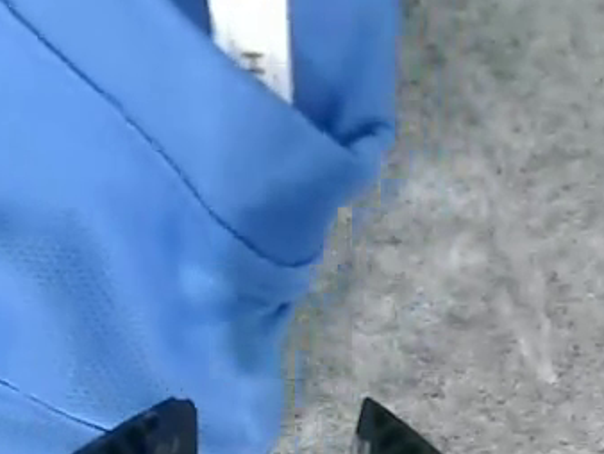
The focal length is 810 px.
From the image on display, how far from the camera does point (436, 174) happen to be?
154 mm

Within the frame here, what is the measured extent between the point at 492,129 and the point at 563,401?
67mm

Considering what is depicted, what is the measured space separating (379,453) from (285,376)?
0.06 meters

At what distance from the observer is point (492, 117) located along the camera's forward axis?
0.15 metres

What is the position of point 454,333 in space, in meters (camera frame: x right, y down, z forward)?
(0.032, 0.022, 0.172)

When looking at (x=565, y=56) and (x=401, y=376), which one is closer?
(x=565, y=56)

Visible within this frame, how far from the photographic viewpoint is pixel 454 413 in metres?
0.18

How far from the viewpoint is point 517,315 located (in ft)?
0.56

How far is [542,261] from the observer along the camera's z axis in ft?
0.54

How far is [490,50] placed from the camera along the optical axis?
0.14 metres

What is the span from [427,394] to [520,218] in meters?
0.05

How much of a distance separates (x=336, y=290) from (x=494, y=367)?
0.128ft

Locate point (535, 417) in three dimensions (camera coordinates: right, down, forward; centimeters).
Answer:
(5.1, 4.2, 18.3)

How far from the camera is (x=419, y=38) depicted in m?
0.14

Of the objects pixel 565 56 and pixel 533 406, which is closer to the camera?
pixel 565 56

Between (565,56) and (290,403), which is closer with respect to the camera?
(565,56)

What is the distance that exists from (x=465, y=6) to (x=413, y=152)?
27 mm

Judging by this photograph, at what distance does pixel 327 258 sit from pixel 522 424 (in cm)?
6.2

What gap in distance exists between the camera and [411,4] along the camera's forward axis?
13.9 centimetres

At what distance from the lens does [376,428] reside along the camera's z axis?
124 mm

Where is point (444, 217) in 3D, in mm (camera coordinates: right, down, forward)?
(27, -2, 159)
